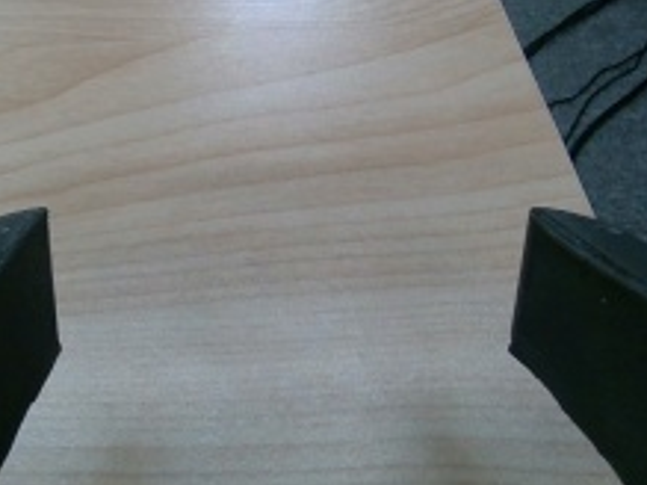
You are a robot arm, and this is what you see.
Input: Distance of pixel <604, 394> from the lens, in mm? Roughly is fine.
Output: Approximately 85 mm.
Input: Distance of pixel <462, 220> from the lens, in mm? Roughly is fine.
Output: Approximately 151 mm.
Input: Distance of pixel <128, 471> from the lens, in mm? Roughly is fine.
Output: Approximately 116 mm.
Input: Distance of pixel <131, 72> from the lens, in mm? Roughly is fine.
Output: Approximately 169 mm.
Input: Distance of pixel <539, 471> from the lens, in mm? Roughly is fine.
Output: Approximately 123 mm.
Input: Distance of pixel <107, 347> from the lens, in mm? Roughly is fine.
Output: Approximately 128 mm.
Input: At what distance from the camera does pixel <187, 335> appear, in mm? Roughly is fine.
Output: Approximately 131 mm.
